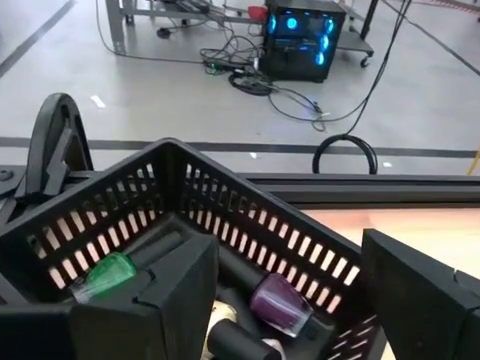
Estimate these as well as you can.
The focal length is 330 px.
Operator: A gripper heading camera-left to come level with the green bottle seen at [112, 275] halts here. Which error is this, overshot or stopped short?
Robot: stopped short
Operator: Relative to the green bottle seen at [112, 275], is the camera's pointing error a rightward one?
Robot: yes
